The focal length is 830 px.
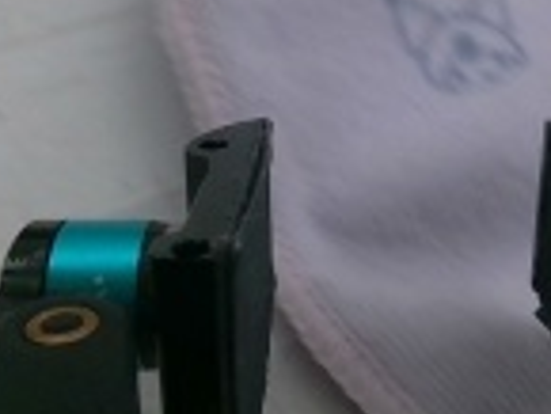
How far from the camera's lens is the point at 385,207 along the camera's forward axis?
0.11 meters

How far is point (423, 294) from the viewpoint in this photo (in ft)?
0.34

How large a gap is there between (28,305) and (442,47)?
8.2cm

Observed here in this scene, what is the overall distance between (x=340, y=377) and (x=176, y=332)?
3.5 centimetres

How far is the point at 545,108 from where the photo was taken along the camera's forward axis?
0.422ft

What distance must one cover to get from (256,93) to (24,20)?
0.147ft

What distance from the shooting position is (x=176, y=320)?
73 millimetres

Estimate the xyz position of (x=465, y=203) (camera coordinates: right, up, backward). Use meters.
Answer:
(0.026, 0.001, -0.113)

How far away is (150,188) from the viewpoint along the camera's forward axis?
0.409 feet

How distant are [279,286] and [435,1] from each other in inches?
2.50

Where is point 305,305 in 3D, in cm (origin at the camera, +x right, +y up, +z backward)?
(0.4, -1.1, -9.8)

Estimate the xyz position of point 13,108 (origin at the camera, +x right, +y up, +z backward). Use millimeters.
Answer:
(-40, 15, -128)

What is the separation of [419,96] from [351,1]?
0.067 ft

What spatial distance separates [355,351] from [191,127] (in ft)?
0.14

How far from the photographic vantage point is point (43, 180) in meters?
0.12

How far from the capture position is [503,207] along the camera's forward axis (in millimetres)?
114

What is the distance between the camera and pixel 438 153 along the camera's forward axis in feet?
0.38

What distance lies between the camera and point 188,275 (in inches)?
2.84
